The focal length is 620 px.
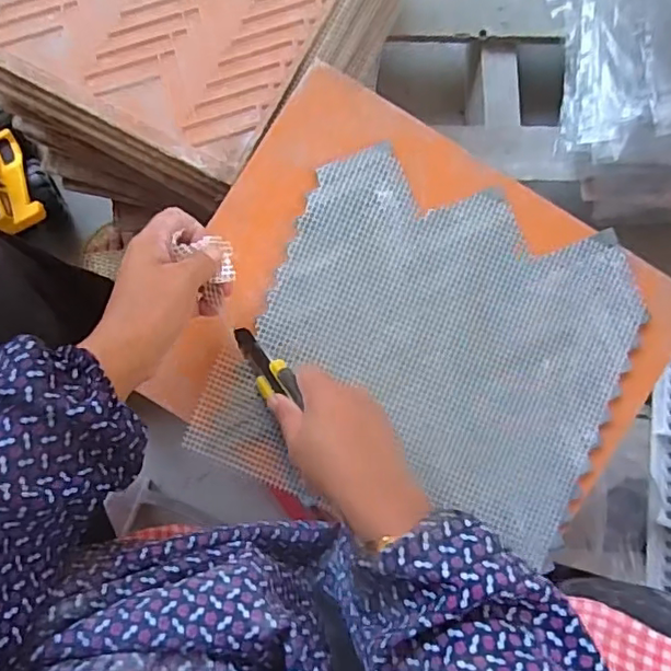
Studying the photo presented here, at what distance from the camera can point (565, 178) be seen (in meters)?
0.735

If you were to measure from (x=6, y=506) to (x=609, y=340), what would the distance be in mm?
426

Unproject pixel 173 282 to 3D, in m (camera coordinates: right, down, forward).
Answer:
(-0.099, -0.030, 0.360)

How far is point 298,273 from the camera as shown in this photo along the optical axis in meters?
0.476

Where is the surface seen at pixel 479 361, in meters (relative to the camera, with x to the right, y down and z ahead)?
(0.104, 0.023, 0.495)

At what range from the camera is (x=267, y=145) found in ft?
1.578

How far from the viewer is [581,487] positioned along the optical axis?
482mm

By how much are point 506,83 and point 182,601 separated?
669 mm

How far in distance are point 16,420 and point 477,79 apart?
0.665 meters

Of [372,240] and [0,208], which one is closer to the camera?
[372,240]

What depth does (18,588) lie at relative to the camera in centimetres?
28.7

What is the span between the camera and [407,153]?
49.3 cm

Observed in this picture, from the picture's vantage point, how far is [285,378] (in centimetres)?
43.9

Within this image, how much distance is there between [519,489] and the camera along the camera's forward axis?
482 mm

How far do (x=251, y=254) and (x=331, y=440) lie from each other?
0.168 metres

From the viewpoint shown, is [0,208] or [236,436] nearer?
[236,436]

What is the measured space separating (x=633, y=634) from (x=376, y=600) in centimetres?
15.8

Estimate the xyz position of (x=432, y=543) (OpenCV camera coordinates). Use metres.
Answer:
(0.046, 0.107, 0.317)

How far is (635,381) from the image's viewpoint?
1.633 feet

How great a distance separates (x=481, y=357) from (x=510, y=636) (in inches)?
8.99
